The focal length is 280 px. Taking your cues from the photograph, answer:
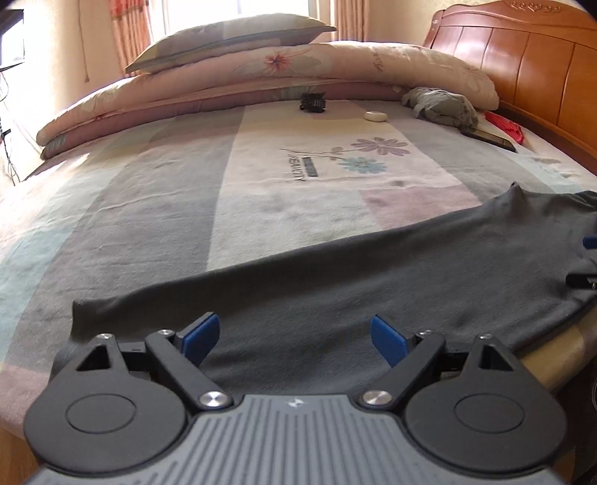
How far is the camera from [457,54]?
105.0 centimetres

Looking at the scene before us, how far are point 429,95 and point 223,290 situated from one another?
2.427 feet

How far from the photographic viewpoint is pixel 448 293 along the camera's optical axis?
0.192 m

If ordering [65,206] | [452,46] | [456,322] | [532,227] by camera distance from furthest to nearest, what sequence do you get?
1. [452,46]
2. [65,206]
3. [532,227]
4. [456,322]

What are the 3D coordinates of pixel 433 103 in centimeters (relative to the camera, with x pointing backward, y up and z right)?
(-59.3, 39.2, 36.3)

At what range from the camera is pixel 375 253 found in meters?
0.226

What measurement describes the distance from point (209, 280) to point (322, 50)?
0.838 meters

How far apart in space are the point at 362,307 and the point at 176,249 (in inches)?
7.32

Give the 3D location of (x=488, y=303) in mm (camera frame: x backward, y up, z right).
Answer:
(-179, -41, 153)

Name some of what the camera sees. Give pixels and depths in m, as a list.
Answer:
- pastel patchwork bed sheet (179, 209): 0.319 m
- soft garment (336, 269): 0.217 m

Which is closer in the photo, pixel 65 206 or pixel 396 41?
pixel 65 206

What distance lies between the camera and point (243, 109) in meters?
0.741

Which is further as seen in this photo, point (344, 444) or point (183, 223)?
point (183, 223)

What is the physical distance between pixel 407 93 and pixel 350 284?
819 mm

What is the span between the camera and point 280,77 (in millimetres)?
750

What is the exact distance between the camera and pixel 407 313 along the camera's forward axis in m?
0.184

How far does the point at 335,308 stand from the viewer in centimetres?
19.4

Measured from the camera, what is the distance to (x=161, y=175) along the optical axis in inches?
16.20
